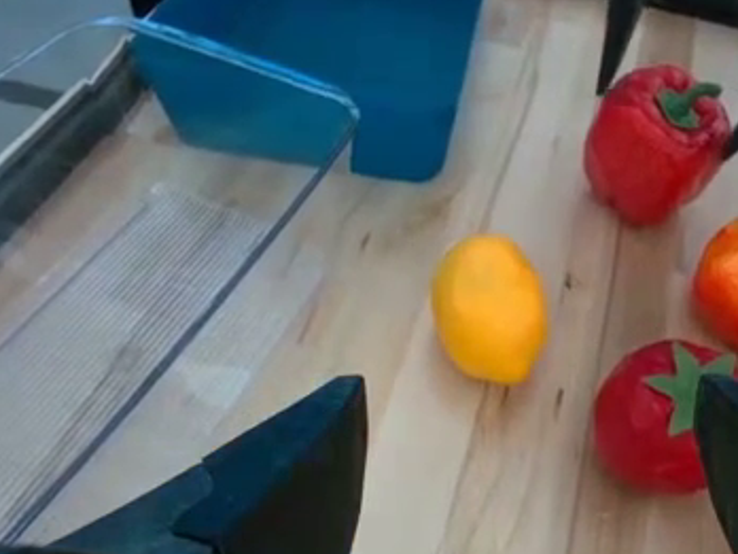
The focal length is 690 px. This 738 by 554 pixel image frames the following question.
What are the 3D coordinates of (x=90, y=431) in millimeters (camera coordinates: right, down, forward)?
(-124, 70, 328)

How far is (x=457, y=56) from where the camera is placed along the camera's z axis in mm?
508

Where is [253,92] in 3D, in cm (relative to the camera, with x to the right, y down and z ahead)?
(-6.1, -10.1, 39.0)

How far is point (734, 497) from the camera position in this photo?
0.086m

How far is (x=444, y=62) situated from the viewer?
50.3cm

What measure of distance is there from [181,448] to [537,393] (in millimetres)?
168

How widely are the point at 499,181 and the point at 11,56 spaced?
73.10 inches

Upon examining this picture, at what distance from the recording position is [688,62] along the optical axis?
51.3 centimetres

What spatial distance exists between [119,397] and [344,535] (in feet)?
0.882

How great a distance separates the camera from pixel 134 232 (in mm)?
403

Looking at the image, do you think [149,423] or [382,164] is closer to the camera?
[149,423]

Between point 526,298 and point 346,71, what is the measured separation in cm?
25.5

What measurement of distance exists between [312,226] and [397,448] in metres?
0.146

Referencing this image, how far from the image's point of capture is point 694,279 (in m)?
0.349

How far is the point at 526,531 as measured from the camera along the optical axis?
0.955 feet

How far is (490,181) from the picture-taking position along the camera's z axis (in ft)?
1.404

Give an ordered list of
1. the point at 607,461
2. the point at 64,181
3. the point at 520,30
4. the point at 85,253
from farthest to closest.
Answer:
the point at 520,30 → the point at 64,181 → the point at 85,253 → the point at 607,461

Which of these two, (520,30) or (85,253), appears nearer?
(85,253)

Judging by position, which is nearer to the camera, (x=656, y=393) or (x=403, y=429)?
(x=656, y=393)

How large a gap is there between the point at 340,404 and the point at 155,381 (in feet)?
0.864

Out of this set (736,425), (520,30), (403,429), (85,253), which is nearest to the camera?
(736,425)

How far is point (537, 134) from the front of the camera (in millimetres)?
456

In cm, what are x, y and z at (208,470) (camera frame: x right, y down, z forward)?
(-1.7, 2.1, 7.7)
